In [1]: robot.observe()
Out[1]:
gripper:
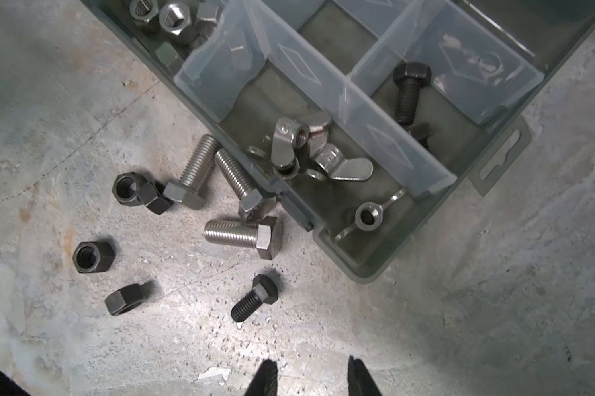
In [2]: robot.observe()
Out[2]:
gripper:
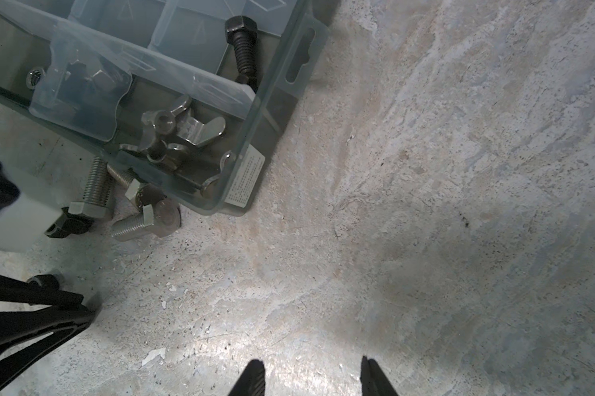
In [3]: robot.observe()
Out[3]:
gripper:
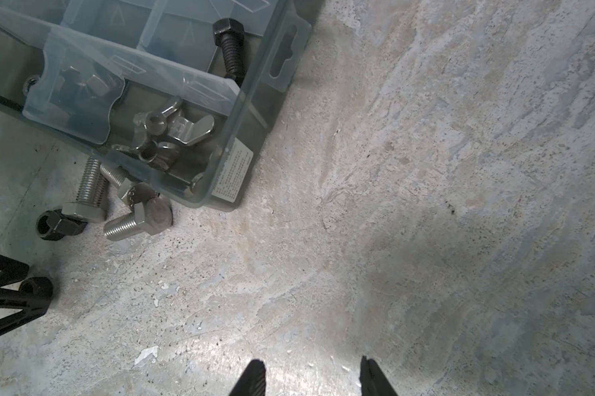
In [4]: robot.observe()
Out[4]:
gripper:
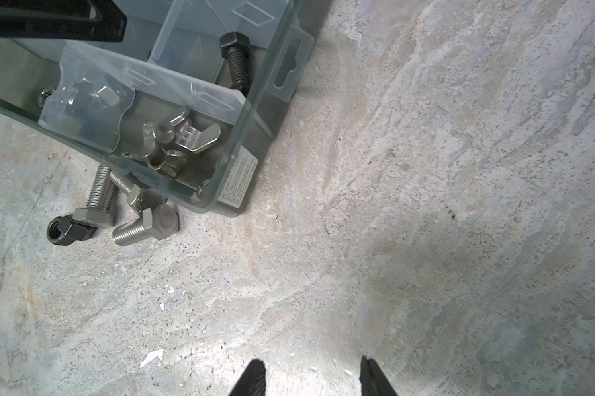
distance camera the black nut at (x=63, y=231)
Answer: Approximately 21.4 centimeters
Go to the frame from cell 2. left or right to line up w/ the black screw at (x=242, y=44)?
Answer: Left
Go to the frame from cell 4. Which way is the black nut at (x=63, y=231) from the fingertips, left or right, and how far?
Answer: Left 19.4 centimeters
